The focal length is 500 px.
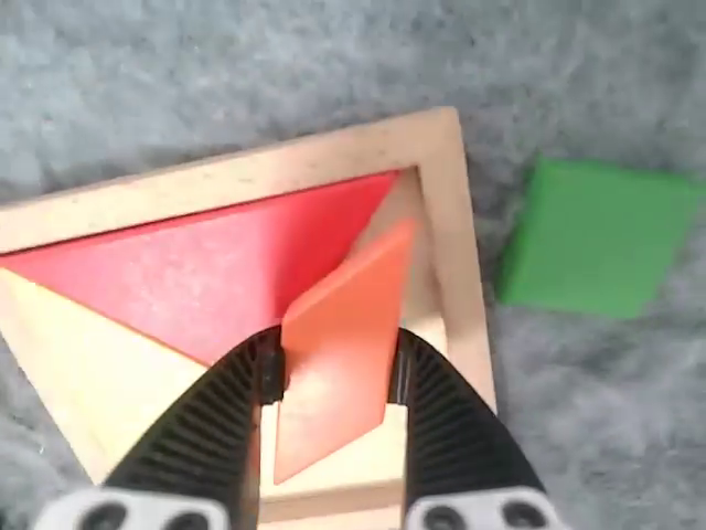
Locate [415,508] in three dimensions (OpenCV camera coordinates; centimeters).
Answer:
(0.8, 3.7, 7.6)

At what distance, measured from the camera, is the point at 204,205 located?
0.117 meters

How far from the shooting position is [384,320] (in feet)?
0.361

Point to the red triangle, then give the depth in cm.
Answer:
(209, 275), 12.4 cm

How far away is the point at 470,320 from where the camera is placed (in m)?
0.128

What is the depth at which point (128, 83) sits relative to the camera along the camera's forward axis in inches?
4.50

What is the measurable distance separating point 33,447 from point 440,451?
0.144 meters

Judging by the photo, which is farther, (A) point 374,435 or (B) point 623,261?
(A) point 374,435

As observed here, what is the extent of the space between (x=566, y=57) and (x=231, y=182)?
3.12 inches

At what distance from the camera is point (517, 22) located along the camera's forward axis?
10.7cm

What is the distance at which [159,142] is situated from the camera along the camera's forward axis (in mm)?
119

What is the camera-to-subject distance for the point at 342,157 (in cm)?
11.2

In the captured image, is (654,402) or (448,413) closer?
(448,413)

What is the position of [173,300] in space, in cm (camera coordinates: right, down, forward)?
(-4.8, 0.9, 12.7)

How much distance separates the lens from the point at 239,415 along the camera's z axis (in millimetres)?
93

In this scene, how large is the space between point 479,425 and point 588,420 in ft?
0.237

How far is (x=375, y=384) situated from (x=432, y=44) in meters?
0.077

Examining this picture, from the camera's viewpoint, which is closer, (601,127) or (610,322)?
(601,127)
